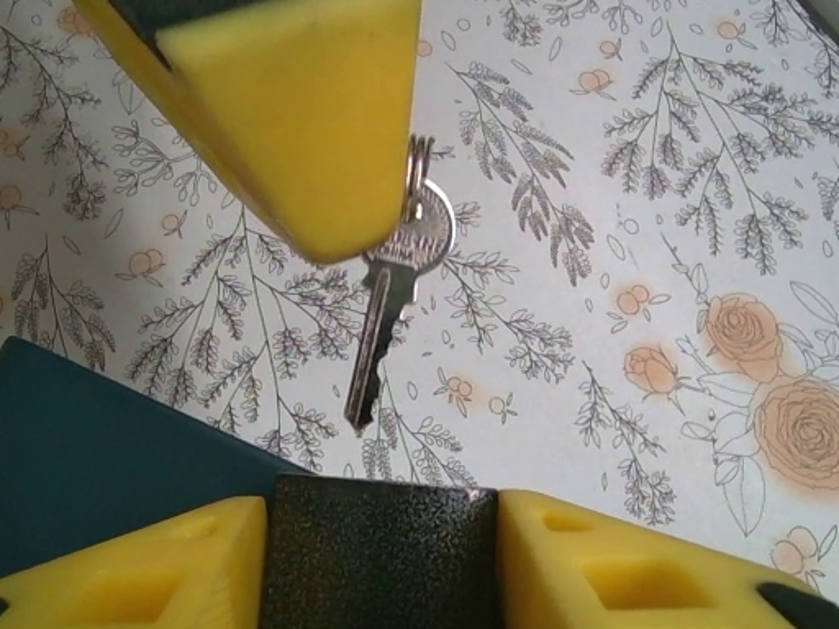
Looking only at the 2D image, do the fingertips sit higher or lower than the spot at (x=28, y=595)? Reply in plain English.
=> The fingertips are higher in the 2D image.
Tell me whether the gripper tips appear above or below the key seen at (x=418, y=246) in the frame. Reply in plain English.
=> In the frame, the gripper tips are below the key seen at (x=418, y=246).
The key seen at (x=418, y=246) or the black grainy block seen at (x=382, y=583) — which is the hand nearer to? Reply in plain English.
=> It's the black grainy block that's closer.
